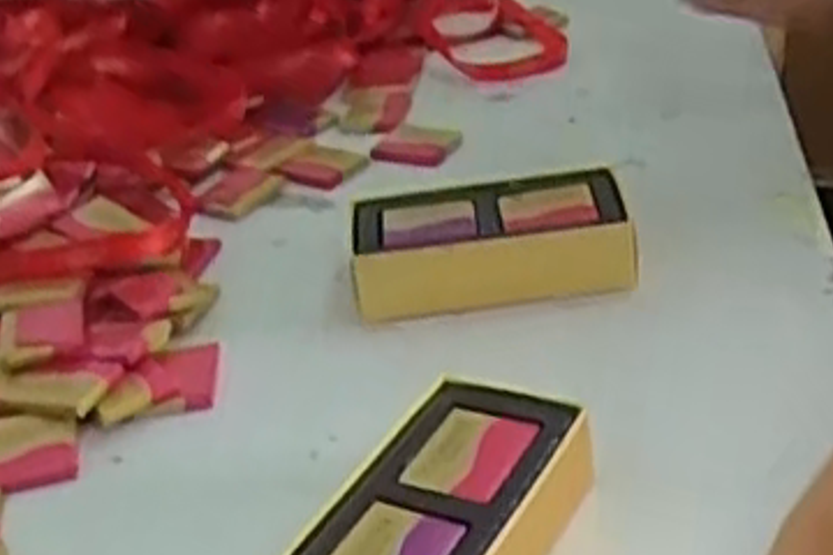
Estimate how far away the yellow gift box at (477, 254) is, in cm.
55.3
